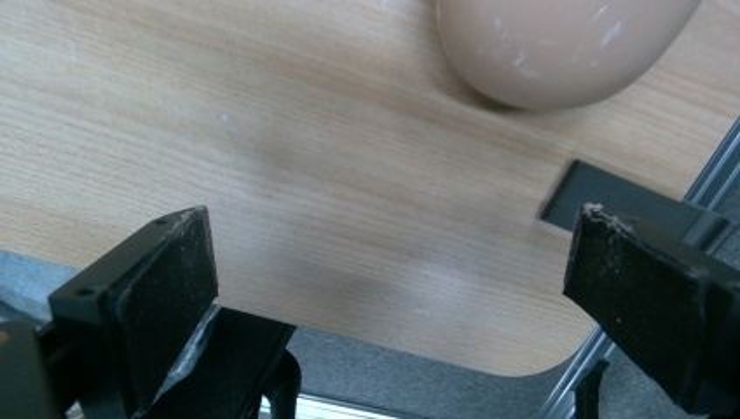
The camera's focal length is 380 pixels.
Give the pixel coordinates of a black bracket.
(611, 198)
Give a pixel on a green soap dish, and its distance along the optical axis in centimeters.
Not in view.
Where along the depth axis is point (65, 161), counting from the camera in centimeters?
11.2 centimetres.
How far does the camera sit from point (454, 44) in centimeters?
8.5 centimetres.
